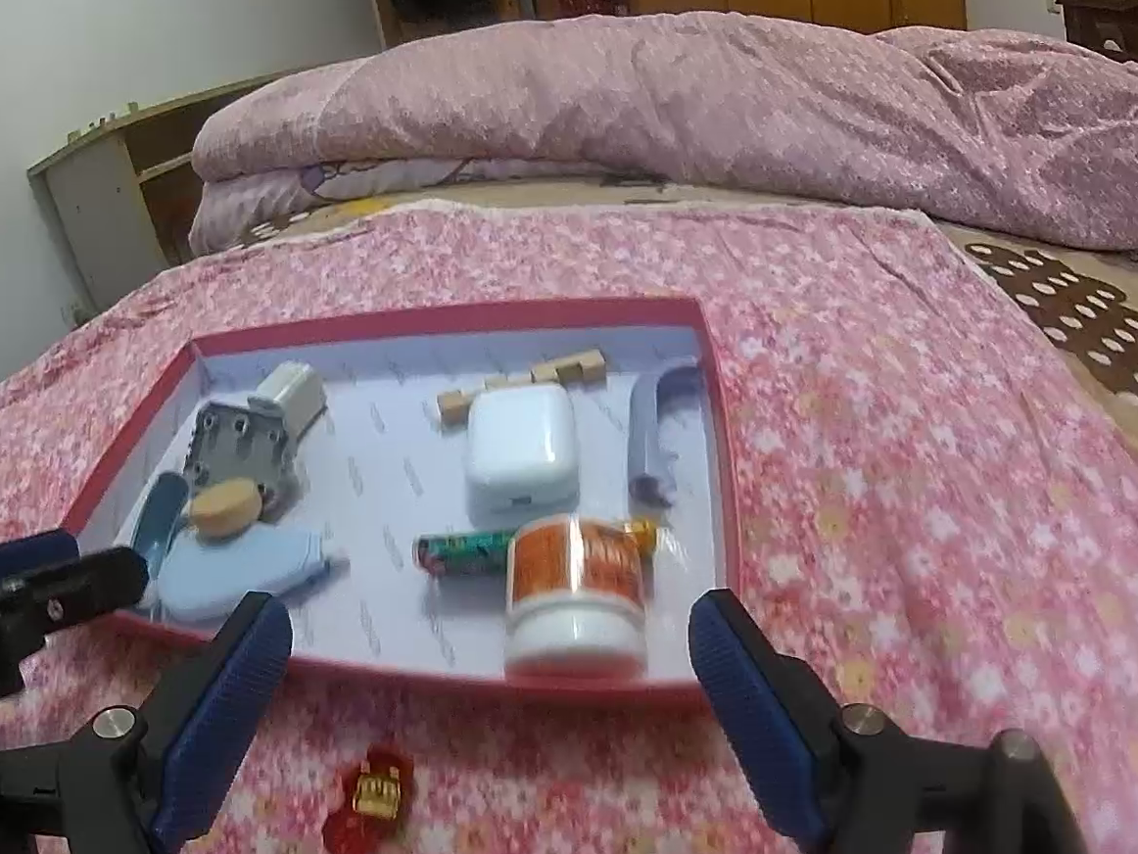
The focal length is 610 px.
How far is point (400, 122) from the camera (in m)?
0.685
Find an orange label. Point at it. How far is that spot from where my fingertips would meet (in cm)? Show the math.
Where the fingertips would meet: pixel (497, 604), depth ≈ 12.9 cm
Orange label: pixel (543, 554), depth ≈ 16.5 cm
Ahead = object depth - fingertip depth = 16.5 - 12.9 = 3.6 cm
Right of the fingertips ≈ 1.3 cm
Down from the fingertips ≈ -0.4 cm
Straight-line distance = √(ahead² + right² + down²) = √(3.6² + 1.3² + (-0.4)²) = 3.8 cm
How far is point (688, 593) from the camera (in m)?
0.187
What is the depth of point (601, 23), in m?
0.679
